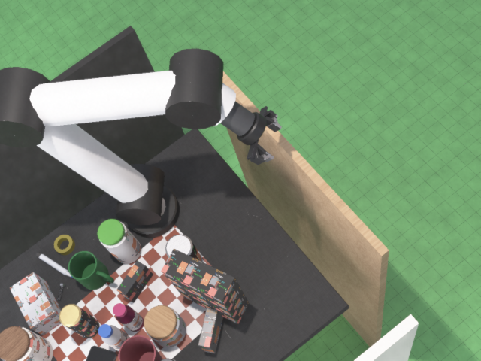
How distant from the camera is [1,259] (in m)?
2.228

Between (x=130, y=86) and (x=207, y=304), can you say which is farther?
(x=207, y=304)

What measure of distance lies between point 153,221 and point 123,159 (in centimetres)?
54.2

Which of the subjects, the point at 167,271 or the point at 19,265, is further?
the point at 19,265

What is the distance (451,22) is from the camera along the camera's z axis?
2.910 metres

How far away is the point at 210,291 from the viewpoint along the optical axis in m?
1.519

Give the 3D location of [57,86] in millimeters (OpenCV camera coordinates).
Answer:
(-348, -179, 1356)

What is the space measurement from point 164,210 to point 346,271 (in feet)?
1.696

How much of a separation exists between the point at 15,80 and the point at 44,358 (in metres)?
0.707

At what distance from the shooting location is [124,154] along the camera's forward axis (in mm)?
2229

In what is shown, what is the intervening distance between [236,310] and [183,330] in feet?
0.476

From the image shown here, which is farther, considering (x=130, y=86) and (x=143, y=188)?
(x=143, y=188)

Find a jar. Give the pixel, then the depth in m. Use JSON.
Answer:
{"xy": [23, 345], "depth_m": 1.612}

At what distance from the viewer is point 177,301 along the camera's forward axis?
174.7 centimetres

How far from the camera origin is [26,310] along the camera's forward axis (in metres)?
1.714

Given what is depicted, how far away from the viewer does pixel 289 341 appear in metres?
1.665

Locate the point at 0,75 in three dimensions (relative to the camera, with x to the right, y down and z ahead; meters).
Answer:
(-0.458, -0.200, 1.361)

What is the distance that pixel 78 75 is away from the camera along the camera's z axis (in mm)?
1840
